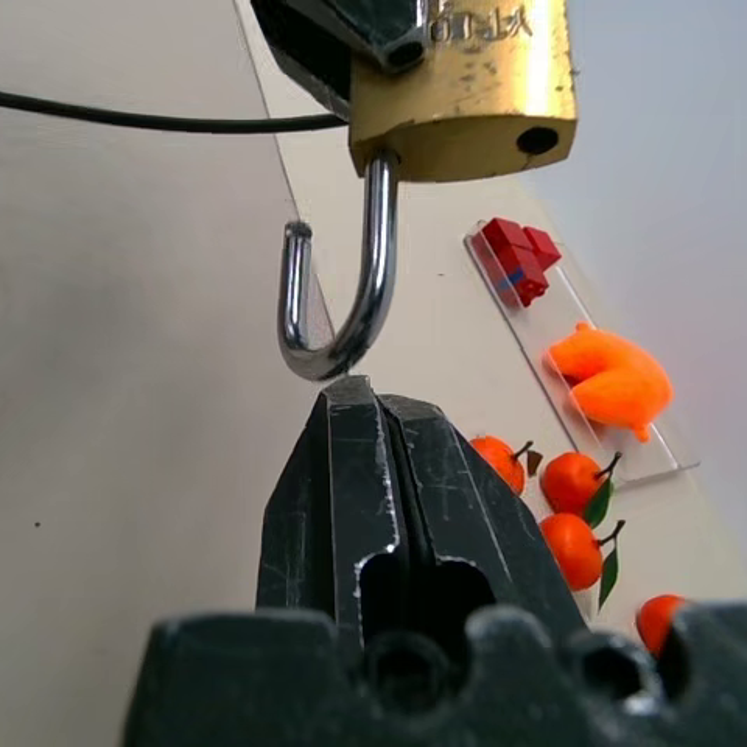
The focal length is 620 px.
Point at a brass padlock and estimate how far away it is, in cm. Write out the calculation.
Pixel: (486, 108)
Edge pixels: (352, 91), (573, 91)
Size in the image = 573 - 352 = 221 px
Physical size ≈ 3.4 cm
Depth = focal length * physical size / size in the image = 620 * 3.4 / 221 = 9.5 cm
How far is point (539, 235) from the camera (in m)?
0.57
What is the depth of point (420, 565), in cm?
6.2
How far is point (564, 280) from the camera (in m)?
0.63
